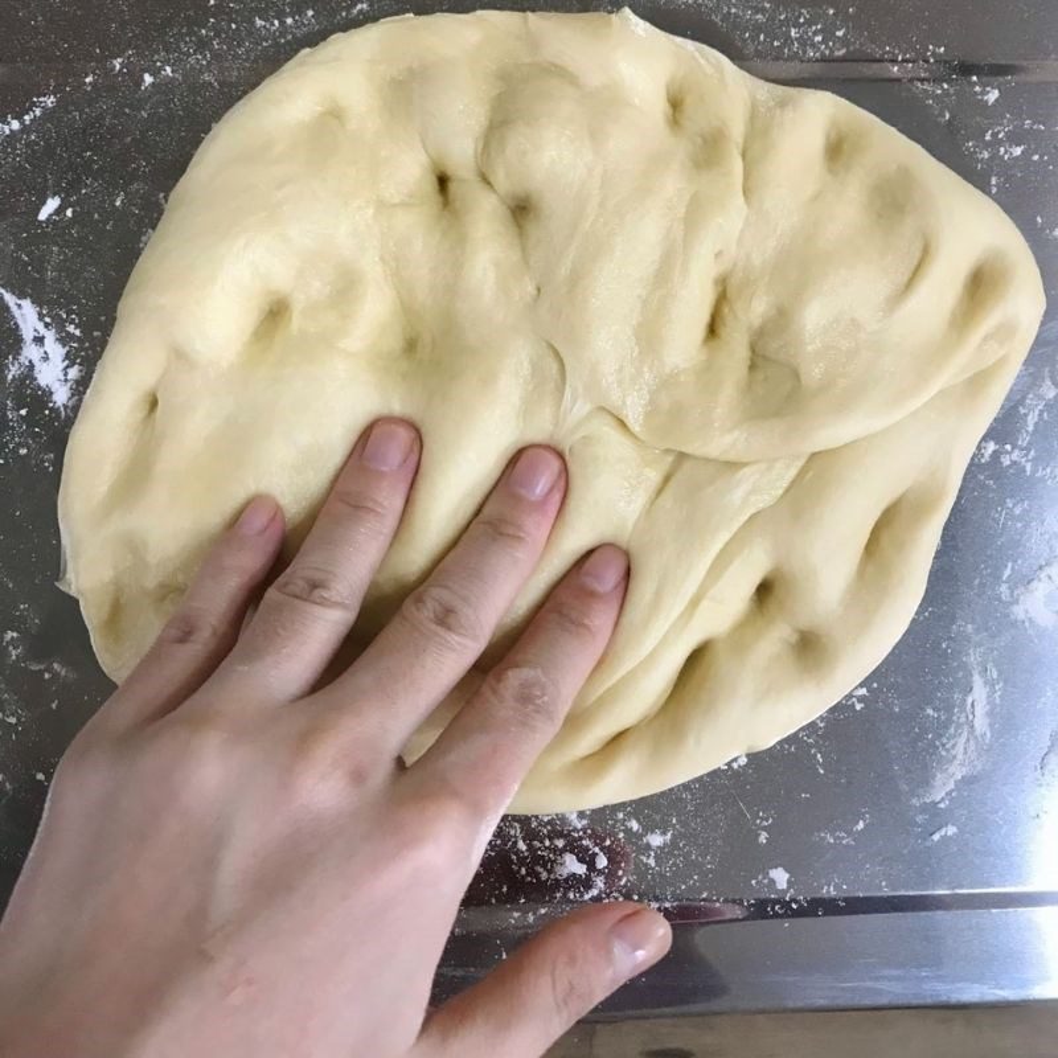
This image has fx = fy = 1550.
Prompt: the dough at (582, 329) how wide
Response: 22.5 centimeters

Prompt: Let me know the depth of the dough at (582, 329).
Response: 38.8 centimeters

